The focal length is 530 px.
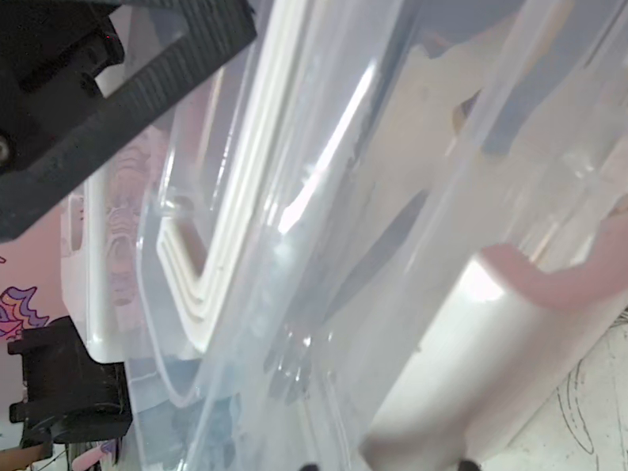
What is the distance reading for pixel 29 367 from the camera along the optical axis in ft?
1.459

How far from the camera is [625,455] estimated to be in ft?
0.558

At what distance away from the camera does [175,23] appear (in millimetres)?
119

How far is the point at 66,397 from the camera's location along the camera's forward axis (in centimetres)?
43.9

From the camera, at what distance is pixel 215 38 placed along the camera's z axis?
11.7 cm

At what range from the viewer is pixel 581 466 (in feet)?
0.609

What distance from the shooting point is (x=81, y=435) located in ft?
1.470

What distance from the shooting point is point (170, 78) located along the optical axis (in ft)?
0.402
